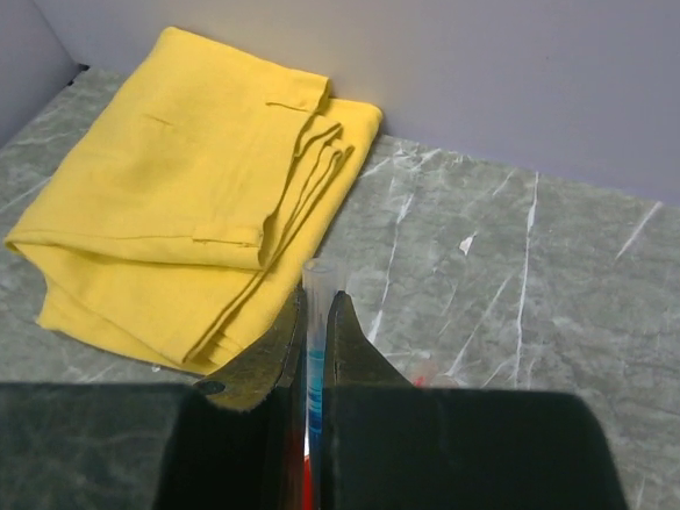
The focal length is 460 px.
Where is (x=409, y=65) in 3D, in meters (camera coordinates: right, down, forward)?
(0.057, -0.154, 0.370)

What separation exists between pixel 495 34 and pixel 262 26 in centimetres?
20.9

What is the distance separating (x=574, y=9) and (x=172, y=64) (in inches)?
13.53

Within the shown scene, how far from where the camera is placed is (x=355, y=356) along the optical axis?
92 millimetres

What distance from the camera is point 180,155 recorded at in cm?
39.9

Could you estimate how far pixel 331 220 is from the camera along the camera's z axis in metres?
0.381

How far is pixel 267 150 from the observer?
0.391m

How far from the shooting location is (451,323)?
327mm

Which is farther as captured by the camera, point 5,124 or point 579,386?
point 5,124

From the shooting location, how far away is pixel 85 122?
1.654 ft

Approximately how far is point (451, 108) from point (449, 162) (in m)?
0.046

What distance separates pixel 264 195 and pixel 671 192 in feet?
1.033

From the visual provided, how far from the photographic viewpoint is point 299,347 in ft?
0.320

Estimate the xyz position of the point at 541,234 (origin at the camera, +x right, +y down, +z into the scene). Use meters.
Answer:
(0.155, -0.016, 0.354)

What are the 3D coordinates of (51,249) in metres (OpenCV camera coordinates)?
(-0.236, -0.005, 0.369)

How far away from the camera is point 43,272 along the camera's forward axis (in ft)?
1.282

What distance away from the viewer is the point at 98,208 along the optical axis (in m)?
0.377

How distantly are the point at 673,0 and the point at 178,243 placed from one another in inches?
13.90

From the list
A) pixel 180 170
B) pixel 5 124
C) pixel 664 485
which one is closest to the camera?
pixel 664 485

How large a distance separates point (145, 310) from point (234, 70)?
240 mm

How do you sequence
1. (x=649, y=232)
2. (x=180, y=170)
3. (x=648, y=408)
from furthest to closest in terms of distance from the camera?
(x=180, y=170) → (x=649, y=232) → (x=648, y=408)

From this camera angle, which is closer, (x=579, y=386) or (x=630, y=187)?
(x=579, y=386)

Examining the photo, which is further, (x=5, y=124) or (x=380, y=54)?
(x=5, y=124)
